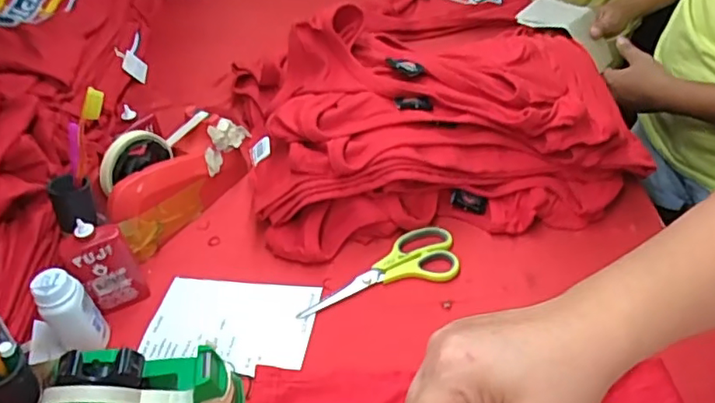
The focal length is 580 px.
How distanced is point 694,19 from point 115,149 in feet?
2.392

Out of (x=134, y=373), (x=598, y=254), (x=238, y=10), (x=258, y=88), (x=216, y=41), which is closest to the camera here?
(x=134, y=373)

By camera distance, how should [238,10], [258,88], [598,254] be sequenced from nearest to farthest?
[598,254] → [258,88] → [238,10]

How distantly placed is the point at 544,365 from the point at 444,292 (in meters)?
0.305

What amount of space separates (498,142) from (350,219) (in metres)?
0.186

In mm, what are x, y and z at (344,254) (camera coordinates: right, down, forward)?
(-14, 59, 650)

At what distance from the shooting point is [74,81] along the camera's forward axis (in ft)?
2.516

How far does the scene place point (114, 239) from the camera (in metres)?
0.563

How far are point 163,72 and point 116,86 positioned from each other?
0.398 ft

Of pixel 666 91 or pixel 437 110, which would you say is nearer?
pixel 437 110

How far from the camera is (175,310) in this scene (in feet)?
2.004

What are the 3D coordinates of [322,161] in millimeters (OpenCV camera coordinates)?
(-37, -42, 616)

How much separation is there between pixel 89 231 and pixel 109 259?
3.7cm

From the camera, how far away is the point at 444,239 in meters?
0.646

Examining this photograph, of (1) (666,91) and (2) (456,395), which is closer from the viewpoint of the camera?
(2) (456,395)

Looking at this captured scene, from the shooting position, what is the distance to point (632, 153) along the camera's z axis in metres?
0.657

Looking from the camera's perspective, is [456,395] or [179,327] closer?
[456,395]

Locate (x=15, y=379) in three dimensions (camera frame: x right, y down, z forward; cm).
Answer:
(-26.5, 13.7, 45.0)

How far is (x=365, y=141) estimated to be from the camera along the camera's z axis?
0.626 meters

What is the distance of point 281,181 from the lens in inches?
24.88

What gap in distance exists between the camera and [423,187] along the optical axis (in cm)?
63.8

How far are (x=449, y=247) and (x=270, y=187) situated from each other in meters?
0.209

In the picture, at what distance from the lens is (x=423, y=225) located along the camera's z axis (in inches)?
25.55
